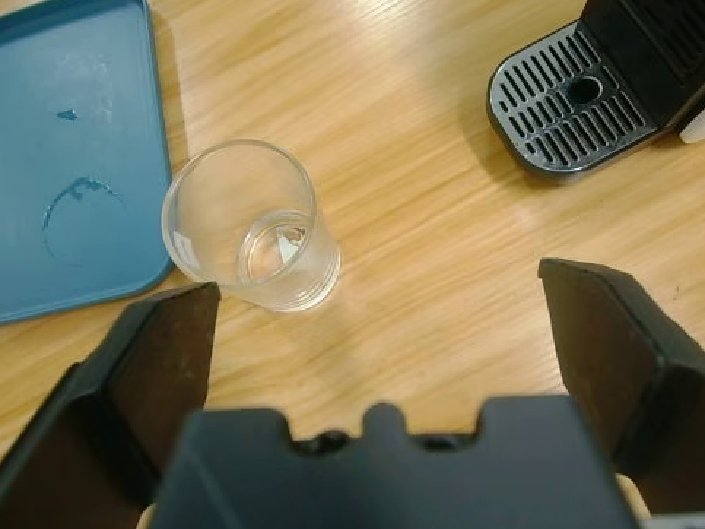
How far off is point [292, 342] from whoever took this picture? Answer: It's roughly 26.8 centimetres from the lens.
How far off is the teal tray @ [35, 111] from whoever took this picture? Answer: It's roughly 34.0 centimetres from the lens.
How far off is point [37, 70] from whoever took this picture? Answer: It's roughly 35.0 centimetres from the lens.
How far off is point [472, 157] from whoever took this picture? Answer: It's roughly 28.3 centimetres from the lens.
